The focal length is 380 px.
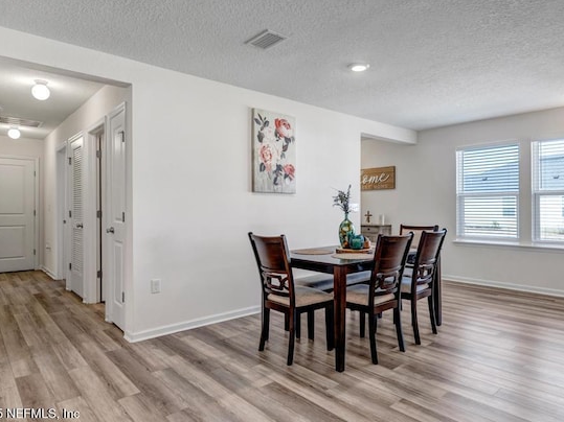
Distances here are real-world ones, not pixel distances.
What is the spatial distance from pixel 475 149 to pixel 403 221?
1.55 meters

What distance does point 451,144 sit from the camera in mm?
5669

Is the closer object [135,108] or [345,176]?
[135,108]

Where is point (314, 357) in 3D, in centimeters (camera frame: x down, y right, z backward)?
(108, 24, -281)

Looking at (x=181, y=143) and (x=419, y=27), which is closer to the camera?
(x=419, y=27)

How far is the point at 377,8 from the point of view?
235 cm

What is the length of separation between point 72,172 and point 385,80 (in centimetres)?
408

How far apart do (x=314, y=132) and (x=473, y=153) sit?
253cm

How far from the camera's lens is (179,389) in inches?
93.5

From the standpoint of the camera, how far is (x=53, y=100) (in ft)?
14.9

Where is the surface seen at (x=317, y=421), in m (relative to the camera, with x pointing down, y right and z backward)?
(1.09, 0.19, -1.98)

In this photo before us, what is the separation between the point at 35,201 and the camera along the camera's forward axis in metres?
7.08

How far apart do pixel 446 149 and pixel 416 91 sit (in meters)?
2.06

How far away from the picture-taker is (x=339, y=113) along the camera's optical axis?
4952mm

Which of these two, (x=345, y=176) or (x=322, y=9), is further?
(x=345, y=176)

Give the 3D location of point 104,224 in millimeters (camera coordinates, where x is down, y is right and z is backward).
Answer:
(142, -1920, -4234)

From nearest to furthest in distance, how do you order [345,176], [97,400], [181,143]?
[97,400] → [181,143] → [345,176]

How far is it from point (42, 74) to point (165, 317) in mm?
2543

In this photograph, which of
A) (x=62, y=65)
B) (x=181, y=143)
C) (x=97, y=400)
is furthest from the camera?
(x=181, y=143)

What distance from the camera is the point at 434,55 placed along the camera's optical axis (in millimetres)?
3062

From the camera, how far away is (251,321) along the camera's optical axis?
379 cm

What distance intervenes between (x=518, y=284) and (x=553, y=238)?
2.43ft

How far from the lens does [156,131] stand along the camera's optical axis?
3.41 m
